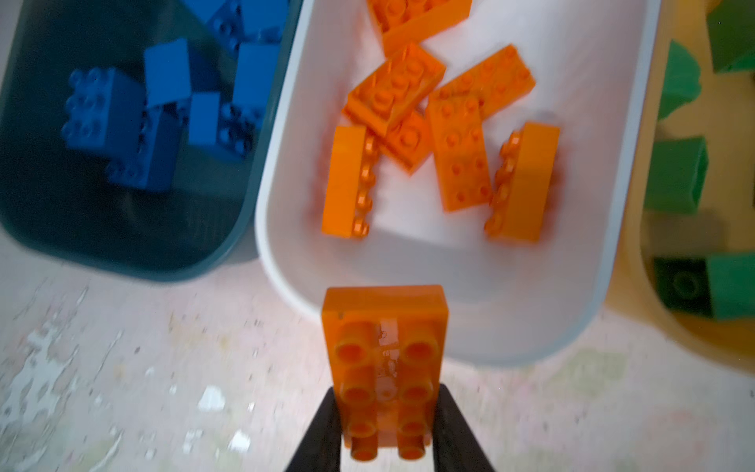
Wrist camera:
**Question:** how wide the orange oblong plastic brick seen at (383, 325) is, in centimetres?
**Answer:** About 3.0 cm, judging by the image.

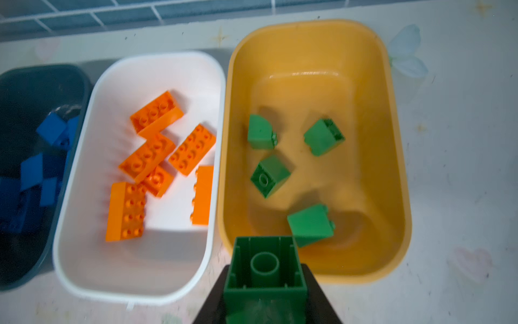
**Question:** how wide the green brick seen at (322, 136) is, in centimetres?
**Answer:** About 3.8 cm, judging by the image.

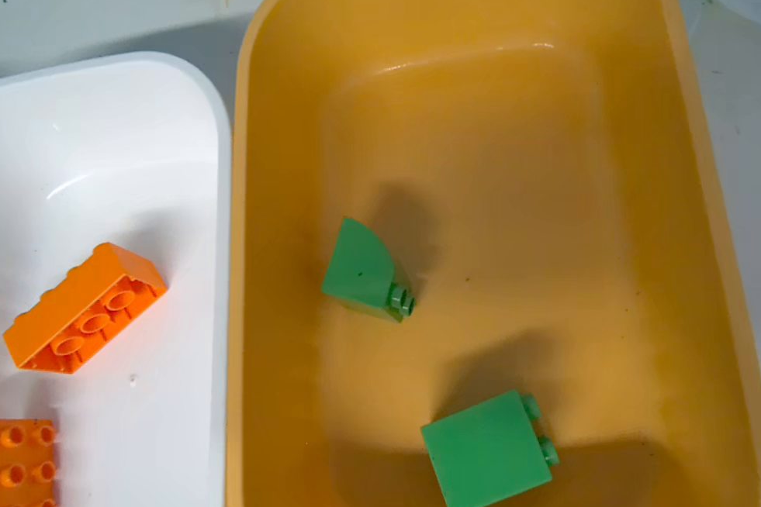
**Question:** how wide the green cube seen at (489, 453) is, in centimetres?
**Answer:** About 3.8 cm, judging by the image.

